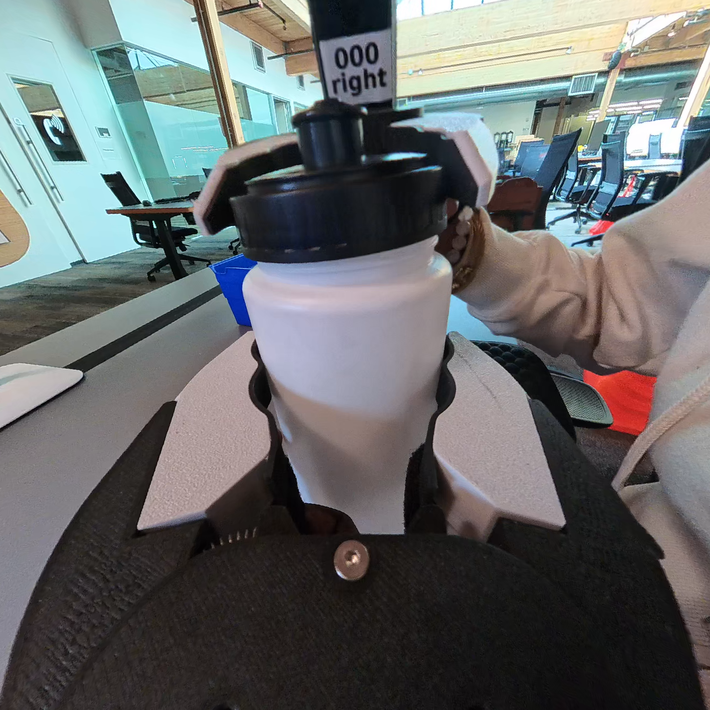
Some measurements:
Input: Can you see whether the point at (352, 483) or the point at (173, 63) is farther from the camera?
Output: The point at (173, 63)
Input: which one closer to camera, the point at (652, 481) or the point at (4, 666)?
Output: The point at (4, 666)
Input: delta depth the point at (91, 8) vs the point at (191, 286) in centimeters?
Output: Approximately 296.3 cm
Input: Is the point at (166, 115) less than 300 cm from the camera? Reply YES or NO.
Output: NO
